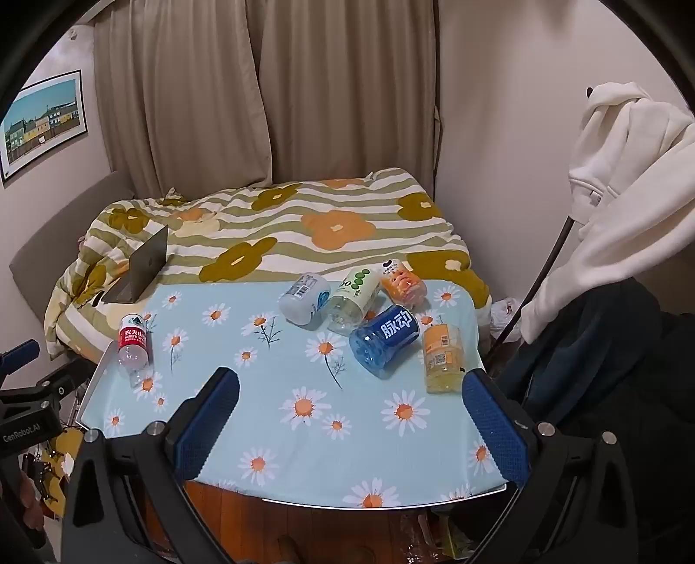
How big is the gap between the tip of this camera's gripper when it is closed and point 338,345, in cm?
28.6

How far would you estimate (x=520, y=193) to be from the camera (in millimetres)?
694

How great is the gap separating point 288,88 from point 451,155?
97.0cm

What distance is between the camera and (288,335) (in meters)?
0.43

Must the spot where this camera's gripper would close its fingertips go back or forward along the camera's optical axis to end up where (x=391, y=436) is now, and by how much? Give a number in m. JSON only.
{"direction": "forward", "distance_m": 0.171}

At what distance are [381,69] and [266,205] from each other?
1.03m

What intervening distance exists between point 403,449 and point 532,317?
0.22 m

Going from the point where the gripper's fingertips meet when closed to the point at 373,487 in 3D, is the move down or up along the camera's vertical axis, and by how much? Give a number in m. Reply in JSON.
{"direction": "down", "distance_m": 0.186}

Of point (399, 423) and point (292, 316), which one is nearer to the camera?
point (399, 423)

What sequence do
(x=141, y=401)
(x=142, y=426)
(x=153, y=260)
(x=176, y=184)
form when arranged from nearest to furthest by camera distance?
(x=142, y=426)
(x=141, y=401)
(x=153, y=260)
(x=176, y=184)

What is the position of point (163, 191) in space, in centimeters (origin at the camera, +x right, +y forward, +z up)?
(-131.9, 146.5, 74.8)

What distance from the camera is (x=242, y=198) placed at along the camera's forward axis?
1.31 metres

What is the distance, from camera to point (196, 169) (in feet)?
4.57

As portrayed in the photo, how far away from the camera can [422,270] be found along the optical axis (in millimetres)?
649

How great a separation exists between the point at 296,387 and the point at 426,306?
0.26m

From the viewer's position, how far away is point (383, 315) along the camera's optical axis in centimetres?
37.4

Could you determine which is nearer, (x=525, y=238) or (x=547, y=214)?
(x=547, y=214)

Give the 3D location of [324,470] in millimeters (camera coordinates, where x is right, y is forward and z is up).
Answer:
(-28, 269, -209)

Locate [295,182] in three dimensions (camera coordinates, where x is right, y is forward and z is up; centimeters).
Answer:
(-29.6, 137.9, 63.3)

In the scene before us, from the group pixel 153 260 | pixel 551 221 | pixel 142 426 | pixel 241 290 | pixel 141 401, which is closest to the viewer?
pixel 142 426

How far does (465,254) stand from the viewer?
0.73m

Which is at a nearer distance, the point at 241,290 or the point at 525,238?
the point at 241,290

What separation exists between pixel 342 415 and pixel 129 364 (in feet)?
1.19

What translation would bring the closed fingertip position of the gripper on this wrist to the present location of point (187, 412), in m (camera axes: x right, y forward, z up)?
(-0.054, -0.059, -0.002)

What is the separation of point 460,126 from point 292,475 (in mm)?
1384

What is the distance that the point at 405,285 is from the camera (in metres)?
0.43

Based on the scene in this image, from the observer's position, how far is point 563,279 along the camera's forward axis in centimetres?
20.5
